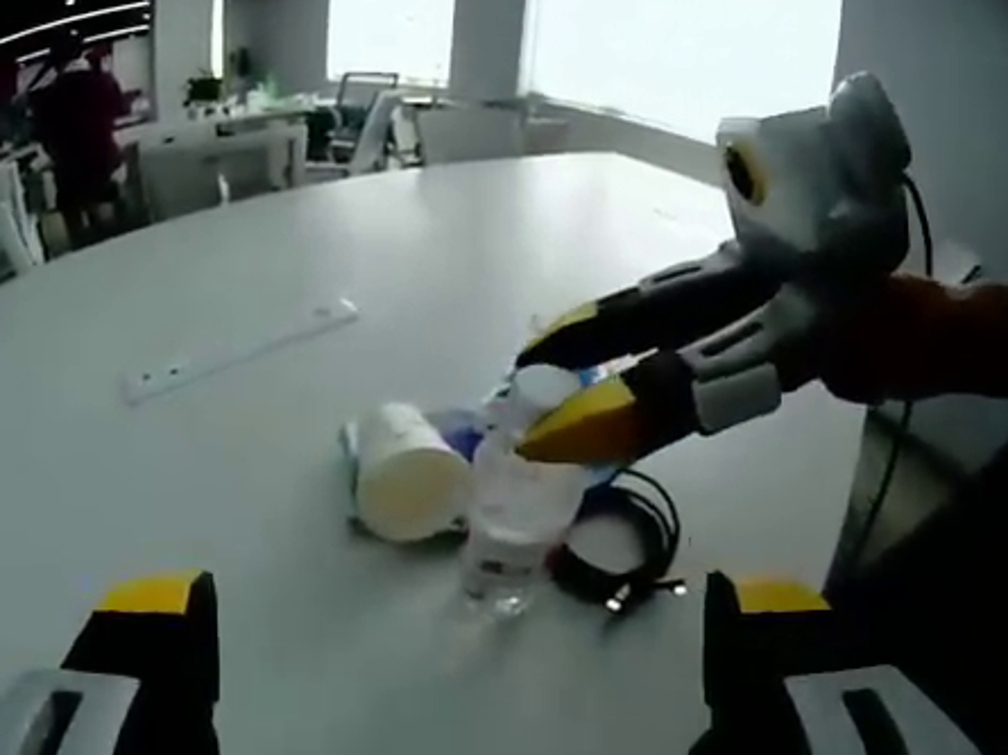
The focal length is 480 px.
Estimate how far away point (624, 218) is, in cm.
103.6
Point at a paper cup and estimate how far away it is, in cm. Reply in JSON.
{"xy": [413, 484], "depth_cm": 30.0}
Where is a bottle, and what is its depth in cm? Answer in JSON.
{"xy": [524, 502], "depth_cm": 21.6}
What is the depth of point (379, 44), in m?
3.471
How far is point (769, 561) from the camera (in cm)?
32.1
